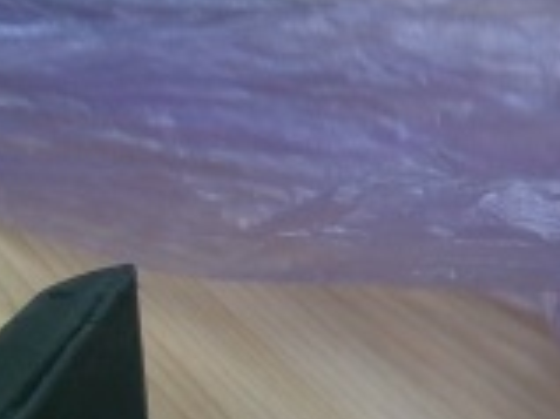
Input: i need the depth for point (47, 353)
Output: Its depth is about 3.0 inches.
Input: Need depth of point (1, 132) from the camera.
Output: Its depth is about 8.0 inches.
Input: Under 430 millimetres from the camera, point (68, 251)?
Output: Yes
